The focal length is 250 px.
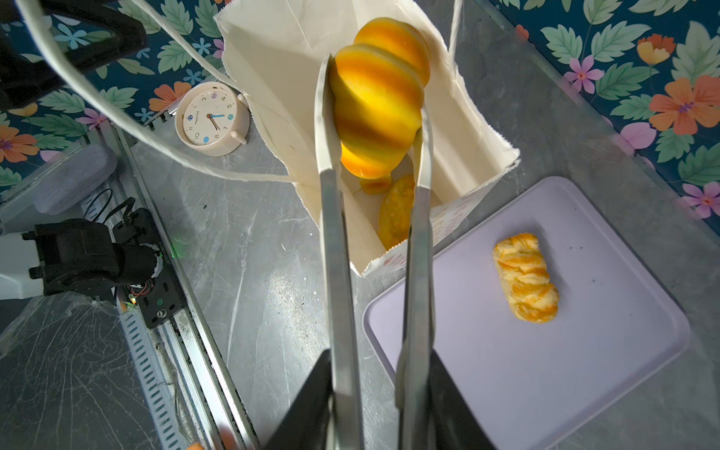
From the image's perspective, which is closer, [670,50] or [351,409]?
[351,409]

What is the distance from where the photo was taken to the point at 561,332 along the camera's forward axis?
358 millimetres

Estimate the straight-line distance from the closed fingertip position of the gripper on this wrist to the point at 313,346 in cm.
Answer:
35.0

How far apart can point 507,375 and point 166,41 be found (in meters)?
0.796

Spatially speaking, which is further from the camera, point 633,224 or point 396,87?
point 633,224

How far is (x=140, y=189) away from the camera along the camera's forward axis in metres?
0.491

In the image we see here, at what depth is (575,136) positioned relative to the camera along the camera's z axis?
0.408 m

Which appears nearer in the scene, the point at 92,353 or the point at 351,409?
the point at 351,409

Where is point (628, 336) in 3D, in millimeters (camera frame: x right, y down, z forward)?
(345, 154, 347)

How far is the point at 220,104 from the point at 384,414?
562 mm

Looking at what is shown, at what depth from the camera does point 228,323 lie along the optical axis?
422 mm

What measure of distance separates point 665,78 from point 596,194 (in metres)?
0.156

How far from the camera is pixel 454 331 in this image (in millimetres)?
374

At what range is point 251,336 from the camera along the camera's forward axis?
41.3cm

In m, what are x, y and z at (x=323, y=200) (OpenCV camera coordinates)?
(-0.018, -0.005, 0.087)

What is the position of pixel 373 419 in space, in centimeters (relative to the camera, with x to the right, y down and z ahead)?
(-0.5, 27.7, 36.9)

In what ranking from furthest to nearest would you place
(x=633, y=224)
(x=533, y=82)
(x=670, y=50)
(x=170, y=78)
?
(x=170, y=78) > (x=533, y=82) > (x=633, y=224) > (x=670, y=50)

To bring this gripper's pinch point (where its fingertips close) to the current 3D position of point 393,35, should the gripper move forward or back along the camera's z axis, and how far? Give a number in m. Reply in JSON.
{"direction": "forward", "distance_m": 0.040}

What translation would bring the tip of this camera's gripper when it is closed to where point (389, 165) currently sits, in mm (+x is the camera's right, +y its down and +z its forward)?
(8, -77, 46)

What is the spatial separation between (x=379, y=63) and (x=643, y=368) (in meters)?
0.492

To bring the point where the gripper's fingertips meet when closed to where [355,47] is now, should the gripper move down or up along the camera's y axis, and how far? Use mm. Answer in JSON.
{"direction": "up", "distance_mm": 129}

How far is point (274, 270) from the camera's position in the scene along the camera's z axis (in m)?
0.429

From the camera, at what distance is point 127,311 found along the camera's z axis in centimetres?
44.3

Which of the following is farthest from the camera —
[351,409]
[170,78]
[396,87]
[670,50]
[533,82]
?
[170,78]

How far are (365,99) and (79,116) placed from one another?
710 mm

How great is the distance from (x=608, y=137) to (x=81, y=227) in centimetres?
77.9

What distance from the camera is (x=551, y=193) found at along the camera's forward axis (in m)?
0.392
